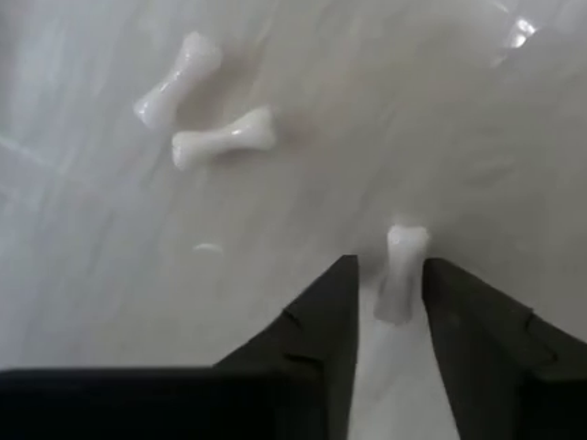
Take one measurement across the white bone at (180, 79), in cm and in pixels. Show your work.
Physical size ≈ 2.5 cm
Edge pixels: (147, 124), (210, 40)
Size in pixels = √((210 - 147)² + (124 - 40)²) = 105 px
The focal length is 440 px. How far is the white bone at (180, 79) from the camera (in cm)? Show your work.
Distance from the camera = focal length · physical size / size in pixels = 440 · 2.5 / 105 = 10.5 cm
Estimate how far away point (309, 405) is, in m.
0.047
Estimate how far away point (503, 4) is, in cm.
8.7
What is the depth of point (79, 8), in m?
0.098
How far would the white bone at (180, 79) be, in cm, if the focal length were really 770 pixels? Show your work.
Distance from the camera = focal length · physical size / size in pixels = 770 · 2.5 / 105 = 18.3 cm
